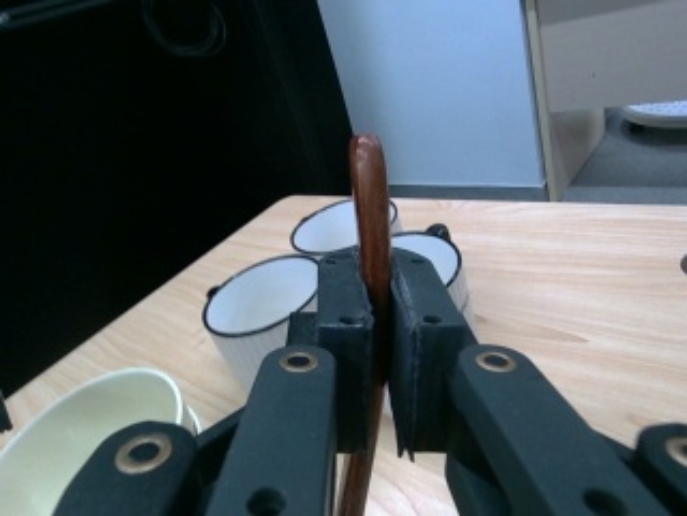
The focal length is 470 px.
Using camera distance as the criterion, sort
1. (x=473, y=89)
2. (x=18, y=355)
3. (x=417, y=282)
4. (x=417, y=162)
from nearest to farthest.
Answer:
(x=417, y=282), (x=18, y=355), (x=473, y=89), (x=417, y=162)

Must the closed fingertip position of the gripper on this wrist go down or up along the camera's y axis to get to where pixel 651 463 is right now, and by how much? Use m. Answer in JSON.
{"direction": "down", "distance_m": 0.016}

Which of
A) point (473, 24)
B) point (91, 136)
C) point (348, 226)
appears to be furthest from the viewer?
point (473, 24)

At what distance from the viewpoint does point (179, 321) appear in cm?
51.0

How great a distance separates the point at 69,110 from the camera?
1225 mm

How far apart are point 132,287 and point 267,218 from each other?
0.912 meters

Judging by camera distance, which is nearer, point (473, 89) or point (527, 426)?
point (527, 426)

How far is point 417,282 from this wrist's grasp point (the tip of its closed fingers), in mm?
25

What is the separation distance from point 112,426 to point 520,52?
1463mm

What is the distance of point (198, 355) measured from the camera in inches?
17.43

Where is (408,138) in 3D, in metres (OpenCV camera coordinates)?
(0.248, -0.453, 1.778)

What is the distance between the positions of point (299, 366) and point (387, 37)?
5.621 feet

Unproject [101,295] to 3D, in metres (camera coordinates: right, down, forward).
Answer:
(-0.707, 0.110, 1.340)

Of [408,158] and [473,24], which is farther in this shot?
[408,158]

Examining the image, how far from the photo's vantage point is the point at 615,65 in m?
1.266

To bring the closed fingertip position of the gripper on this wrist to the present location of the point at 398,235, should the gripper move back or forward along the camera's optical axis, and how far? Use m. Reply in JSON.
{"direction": "forward", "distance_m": 0.211}

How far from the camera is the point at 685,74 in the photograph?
118.4 centimetres

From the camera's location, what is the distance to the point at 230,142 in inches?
64.58

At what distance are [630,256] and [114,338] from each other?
519 mm

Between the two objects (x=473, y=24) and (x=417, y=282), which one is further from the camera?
(x=473, y=24)

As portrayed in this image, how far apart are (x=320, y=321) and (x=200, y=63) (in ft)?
5.369

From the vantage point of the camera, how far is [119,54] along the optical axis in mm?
1311

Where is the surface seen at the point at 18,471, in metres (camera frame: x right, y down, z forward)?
(-0.187, 0.123, 0.261)

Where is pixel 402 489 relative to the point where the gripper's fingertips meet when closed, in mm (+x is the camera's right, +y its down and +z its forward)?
(28, 126, 155)

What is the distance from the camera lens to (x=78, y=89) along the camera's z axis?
123.8 centimetres

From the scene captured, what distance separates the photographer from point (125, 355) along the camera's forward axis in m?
0.484

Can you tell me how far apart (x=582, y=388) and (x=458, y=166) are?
1.519 metres
